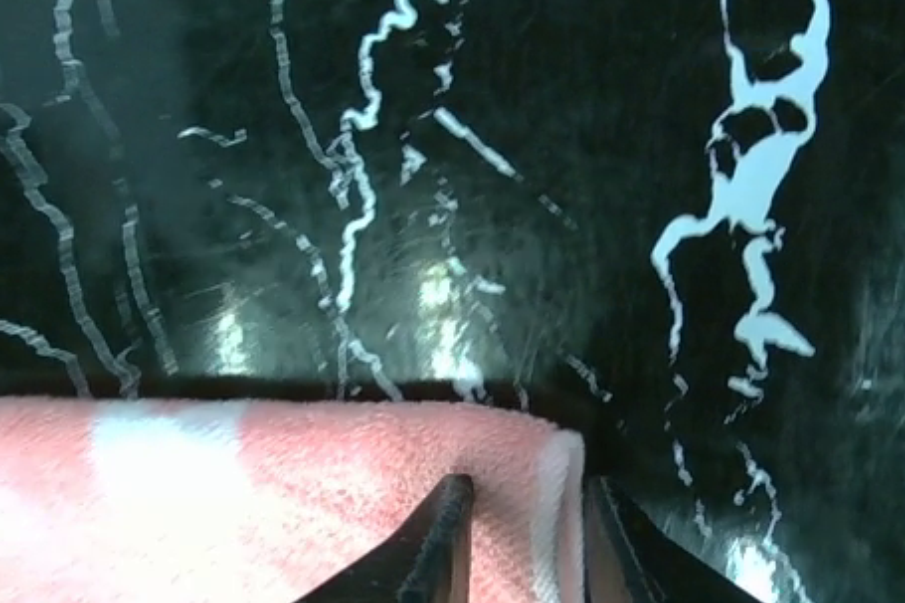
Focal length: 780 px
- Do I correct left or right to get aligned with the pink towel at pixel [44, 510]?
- left
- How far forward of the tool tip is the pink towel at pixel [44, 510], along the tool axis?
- 0.012 meters
